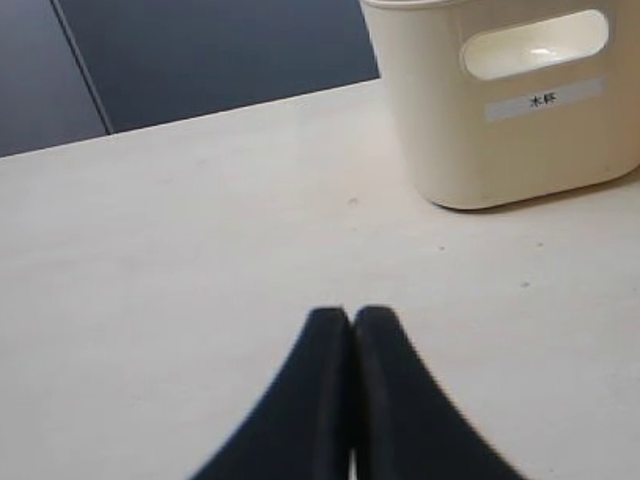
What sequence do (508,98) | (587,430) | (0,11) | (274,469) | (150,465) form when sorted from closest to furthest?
(274,469), (587,430), (150,465), (508,98), (0,11)

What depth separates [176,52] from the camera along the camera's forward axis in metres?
1.070

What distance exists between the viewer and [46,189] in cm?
67.7

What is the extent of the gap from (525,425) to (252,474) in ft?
1.007

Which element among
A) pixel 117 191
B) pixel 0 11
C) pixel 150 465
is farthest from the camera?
pixel 0 11

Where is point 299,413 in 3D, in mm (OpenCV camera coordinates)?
(-2, 19, 87)

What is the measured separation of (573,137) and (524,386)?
6.78 inches

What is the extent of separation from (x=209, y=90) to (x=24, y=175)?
1.413 feet

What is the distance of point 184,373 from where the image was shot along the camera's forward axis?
17.43 inches

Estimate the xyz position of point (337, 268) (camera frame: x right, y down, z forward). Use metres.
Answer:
(0.011, 0.018, 0.490)

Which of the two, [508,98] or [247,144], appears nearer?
[508,98]

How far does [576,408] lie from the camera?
0.361 meters

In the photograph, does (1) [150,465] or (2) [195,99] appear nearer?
(1) [150,465]

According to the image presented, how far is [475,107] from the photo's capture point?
1.496 ft

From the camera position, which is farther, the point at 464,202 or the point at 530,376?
the point at 464,202

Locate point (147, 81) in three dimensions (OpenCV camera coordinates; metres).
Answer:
(-0.246, -0.226, 1.092)

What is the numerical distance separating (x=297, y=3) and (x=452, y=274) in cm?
67.3

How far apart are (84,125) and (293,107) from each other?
522 millimetres

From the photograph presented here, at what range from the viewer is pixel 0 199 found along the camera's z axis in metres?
0.683

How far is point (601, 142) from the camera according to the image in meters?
0.477

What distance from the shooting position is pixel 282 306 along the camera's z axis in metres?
0.471

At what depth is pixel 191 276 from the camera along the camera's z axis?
521mm

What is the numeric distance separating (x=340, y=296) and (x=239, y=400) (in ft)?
0.289
